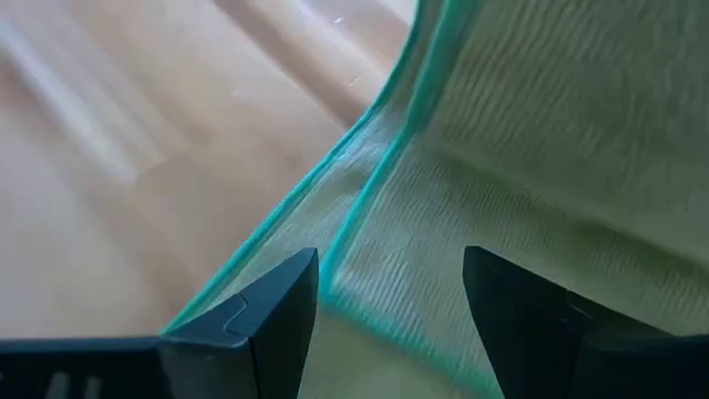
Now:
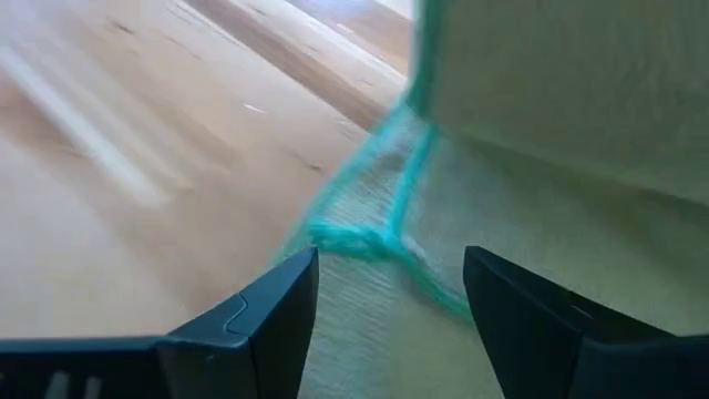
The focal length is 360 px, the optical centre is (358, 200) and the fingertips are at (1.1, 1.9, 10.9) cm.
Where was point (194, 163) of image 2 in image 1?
[170, 141]
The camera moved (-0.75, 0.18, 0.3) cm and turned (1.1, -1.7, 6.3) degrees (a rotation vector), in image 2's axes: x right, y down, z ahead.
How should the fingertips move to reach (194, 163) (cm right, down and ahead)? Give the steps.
Same point in image 1: (170, 141)
Lens distortion: small, but the point shifts too little to triangulate reliably
Depth by eye ≈ 14.0 cm
Right of the camera = (x − centre x) × depth / focal length = (194 − 358) × 14.0 / 360 = -6.4 cm
Down from the camera = (y − centre y) × depth / focal length = (163 − 200) × 14.0 / 360 = -1.4 cm
From the fingertips = (right, down, depth) − fingertips = (-6.4, -1.4, 14.0) − (1.1, 1.9, 10.9) = (-7.5, -3.3, 3.1) cm
Between the fingers? no
